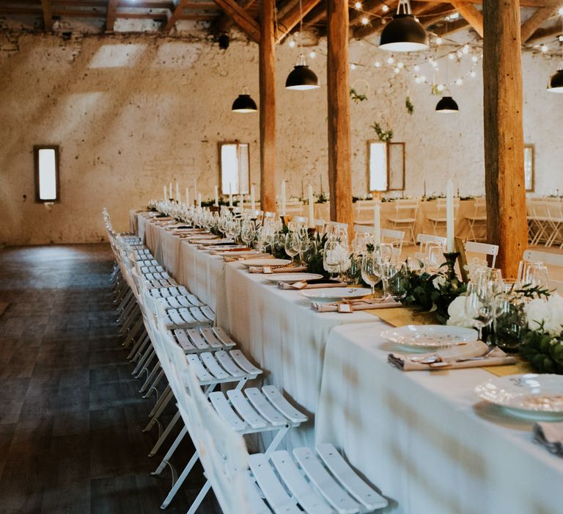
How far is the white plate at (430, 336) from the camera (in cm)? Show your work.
Edge pixels: (382, 337), (478, 337)
True size ≈ 30.5 cm
Apparent size = 478 - 382 = 96 px
Focal length ≈ 680 px
Depth = focal length * true size / apparent size = 680 * 30.5 / 96 = 216.0 cm
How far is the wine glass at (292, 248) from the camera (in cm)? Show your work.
Edge pixels: (288, 232), (293, 262)
True size ≈ 17.6 cm
Apparent size = sqrt((293 - 288)^2 + (262 - 232)^2) = 30 px
Depth = focal length * true size / apparent size = 680 * 17.6 / 30 = 398.9 cm
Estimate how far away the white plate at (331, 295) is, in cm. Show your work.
Edge pixels: (302, 296), (371, 292)
True size ≈ 30.4 cm
Apparent size = sqrt((371 - 302)^2 + (296 - 292)^2) = 69 px
Depth = focal length * true size / apparent size = 680 * 30.4 / 69 = 299.6 cm
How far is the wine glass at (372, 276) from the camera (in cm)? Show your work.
Edge pixels: (367, 253), (373, 295)
True size ≈ 17.5 cm
Apparent size = sqrt((373 - 367)^2 + (295 - 253)^2) = 42 px
Depth = focal length * true size / apparent size = 680 * 17.5 / 42 = 283.3 cm
